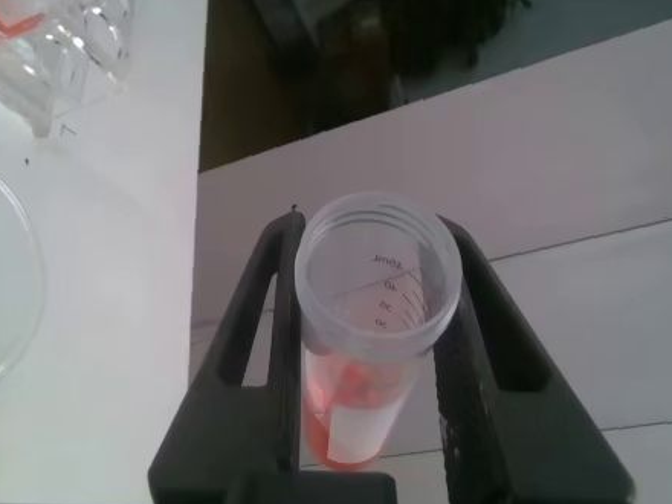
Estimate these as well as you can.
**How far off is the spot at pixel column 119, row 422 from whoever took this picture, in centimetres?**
Maybe 30.7 cm.

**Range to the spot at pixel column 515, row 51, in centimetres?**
359.2 cm or so.

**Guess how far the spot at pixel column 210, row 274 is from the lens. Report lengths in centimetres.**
Around 133.1 cm.

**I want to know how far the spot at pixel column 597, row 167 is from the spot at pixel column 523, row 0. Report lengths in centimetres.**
Somewhere around 323.2 cm.

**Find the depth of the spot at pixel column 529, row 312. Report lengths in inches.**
Depth: 42.8 in.

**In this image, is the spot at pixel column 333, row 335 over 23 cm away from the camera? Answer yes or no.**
no

